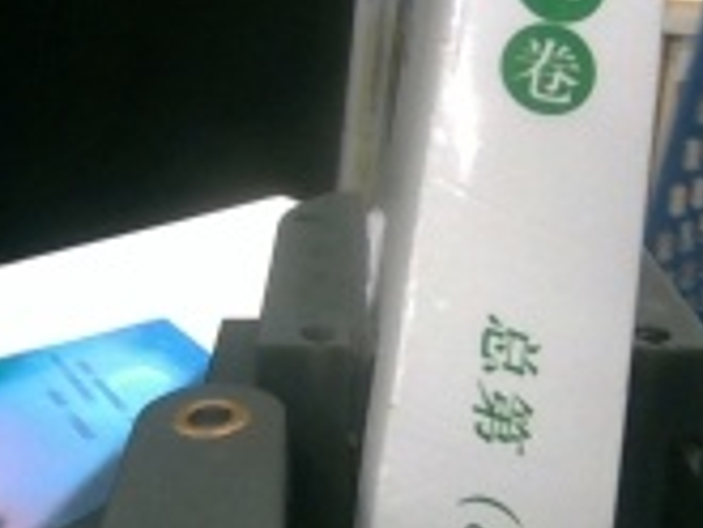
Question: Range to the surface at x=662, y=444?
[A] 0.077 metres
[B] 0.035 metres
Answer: A

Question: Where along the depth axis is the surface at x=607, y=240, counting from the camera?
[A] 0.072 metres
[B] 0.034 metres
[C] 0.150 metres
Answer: A

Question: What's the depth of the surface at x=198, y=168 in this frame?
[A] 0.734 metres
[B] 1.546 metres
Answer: B

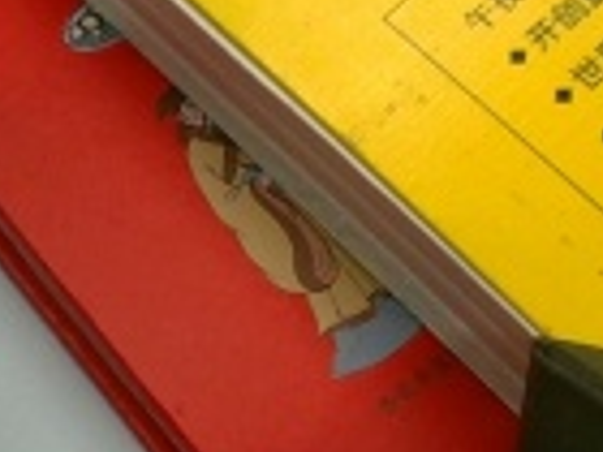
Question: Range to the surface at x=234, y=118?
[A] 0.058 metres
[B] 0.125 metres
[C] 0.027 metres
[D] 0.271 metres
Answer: B

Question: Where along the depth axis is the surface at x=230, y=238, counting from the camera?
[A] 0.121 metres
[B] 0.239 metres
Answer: A

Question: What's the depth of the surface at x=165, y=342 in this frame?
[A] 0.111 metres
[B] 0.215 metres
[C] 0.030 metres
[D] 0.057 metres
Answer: A

